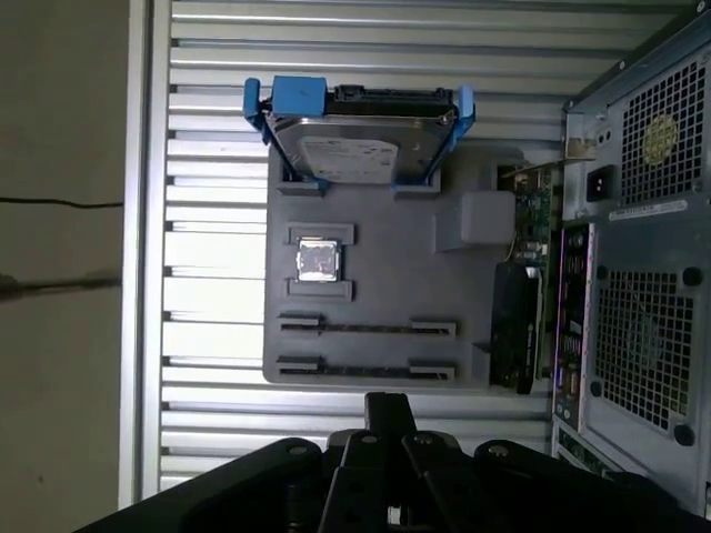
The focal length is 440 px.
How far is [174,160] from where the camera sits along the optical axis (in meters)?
0.380

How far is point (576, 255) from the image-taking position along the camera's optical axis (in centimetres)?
34.0

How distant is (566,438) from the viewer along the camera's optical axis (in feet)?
1.132

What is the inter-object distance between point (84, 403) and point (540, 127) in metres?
1.294

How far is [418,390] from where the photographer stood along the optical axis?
0.378 m

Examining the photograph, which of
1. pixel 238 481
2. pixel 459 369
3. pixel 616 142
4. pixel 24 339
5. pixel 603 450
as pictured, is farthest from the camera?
pixel 24 339

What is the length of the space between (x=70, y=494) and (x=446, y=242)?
1356 mm

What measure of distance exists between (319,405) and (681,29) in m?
0.354

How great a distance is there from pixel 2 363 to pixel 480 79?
1401 mm

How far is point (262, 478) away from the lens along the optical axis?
0.093 meters

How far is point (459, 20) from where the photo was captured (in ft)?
1.229

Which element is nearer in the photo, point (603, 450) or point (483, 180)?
point (603, 450)

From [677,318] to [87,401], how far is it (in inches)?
53.01

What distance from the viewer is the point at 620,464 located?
0.272 metres

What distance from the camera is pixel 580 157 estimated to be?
0.828ft

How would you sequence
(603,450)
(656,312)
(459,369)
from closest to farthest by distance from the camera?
(656,312), (603,450), (459,369)

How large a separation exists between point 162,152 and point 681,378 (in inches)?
15.84

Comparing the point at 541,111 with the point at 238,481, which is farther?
the point at 541,111

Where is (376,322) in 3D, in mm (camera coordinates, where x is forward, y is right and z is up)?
(370, 17, -43)

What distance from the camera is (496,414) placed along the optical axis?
1.243 ft

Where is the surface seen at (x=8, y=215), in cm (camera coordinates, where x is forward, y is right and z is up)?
(118.5, -95.1, 15.2)

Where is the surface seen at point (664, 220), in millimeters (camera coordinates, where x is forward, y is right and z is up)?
(244, 173, 29)

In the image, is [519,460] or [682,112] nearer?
[519,460]
